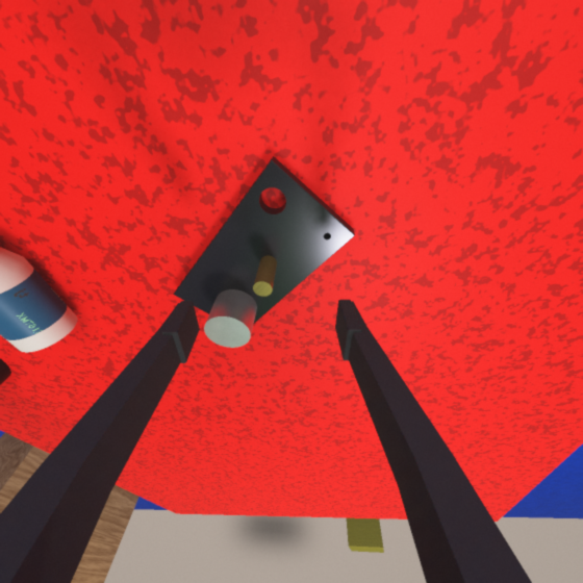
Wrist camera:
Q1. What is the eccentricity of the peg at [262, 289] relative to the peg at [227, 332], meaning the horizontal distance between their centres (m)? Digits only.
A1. 0.052

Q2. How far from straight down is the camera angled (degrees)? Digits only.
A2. 40

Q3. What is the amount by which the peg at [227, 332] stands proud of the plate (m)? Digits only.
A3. 0.030

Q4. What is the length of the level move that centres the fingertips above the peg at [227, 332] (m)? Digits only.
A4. 0.061

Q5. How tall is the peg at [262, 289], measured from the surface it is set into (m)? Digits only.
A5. 0.030

